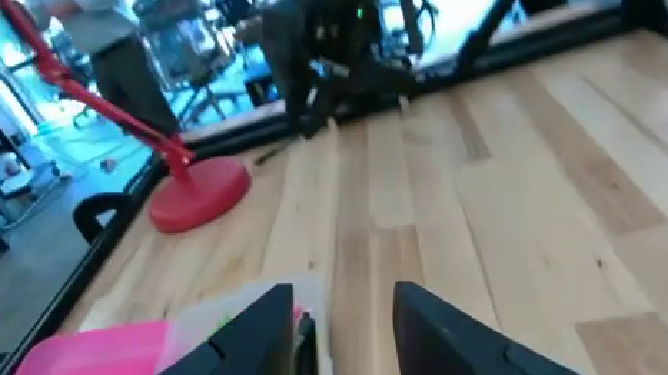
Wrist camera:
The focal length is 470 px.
Distance from the jaw tips to the pink lid seen at (100,352) along the approach axis? Tell me briefly.
Something like 25.6 centimeters.
quick check: the pink lid seen at (100,352) left or right of the tool tip
Tell me briefly.
Left, I think.
In camera terms, does the TCP go up or down to point at the pink lid seen at (100,352)? Answer in a sentence.
Move down in the image.
